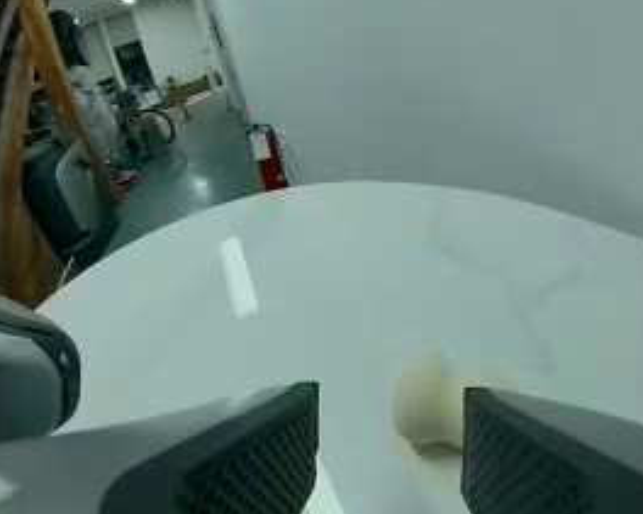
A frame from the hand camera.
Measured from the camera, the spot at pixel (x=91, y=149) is 2372 mm away.
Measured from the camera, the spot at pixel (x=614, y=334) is 162 mm away.
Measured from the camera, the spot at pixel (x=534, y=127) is 255 mm away.
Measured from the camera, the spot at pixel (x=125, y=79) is 3607 mm away.
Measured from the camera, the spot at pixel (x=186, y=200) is 2490 mm away.
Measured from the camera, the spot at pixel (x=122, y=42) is 3463 mm away.
